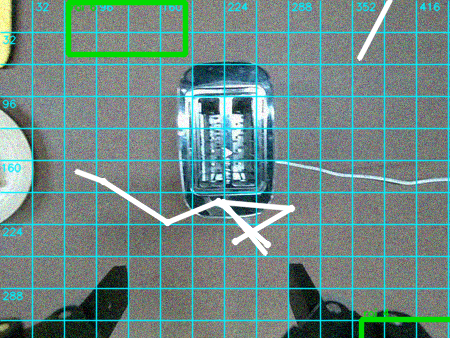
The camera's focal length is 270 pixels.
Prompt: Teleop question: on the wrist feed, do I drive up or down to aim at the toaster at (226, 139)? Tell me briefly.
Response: Up, in its own frame.

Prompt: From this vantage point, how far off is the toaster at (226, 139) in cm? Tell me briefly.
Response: 42.7 centimetres, roughly.

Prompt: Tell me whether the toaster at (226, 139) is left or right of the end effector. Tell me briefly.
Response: For the toaster at (226, 139), it's right.

